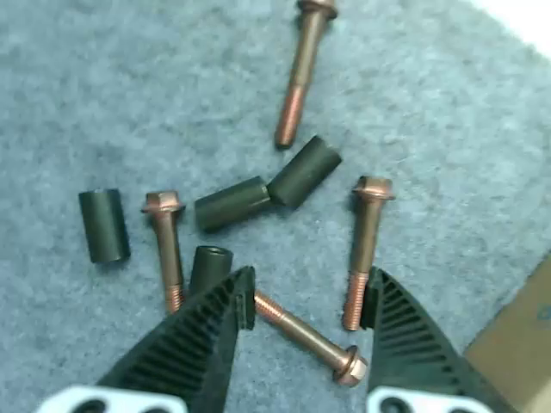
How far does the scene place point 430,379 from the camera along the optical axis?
0.262ft

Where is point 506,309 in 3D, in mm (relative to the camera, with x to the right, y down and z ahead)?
(106, 49, 186)

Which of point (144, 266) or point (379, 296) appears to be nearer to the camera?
point (379, 296)

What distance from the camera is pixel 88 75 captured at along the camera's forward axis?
0.190 m

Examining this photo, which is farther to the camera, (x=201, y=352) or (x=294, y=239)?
(x=294, y=239)

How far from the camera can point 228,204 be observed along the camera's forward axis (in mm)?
176

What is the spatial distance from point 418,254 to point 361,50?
10.3cm

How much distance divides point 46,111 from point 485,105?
0.700 ft

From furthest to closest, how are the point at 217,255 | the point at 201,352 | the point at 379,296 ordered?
the point at 217,255 → the point at 379,296 → the point at 201,352

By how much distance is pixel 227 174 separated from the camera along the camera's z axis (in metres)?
0.190

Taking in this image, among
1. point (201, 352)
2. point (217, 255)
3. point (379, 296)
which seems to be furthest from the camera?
point (217, 255)

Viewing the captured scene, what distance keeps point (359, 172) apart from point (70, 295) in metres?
0.155

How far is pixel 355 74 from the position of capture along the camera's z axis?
0.188 metres

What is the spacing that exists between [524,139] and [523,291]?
73 millimetres

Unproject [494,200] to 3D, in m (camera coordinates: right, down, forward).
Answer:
(0.101, -0.003, 0.189)

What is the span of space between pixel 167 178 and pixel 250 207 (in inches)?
1.82

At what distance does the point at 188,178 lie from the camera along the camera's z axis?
0.190 meters

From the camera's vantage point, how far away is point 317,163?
175 millimetres

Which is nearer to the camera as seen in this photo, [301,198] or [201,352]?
[201,352]

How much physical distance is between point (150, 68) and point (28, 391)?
0.172 meters

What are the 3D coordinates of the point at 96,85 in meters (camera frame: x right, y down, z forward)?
(-0.092, -0.059, 0.190)

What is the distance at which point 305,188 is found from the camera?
176 millimetres

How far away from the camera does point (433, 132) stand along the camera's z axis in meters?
0.188
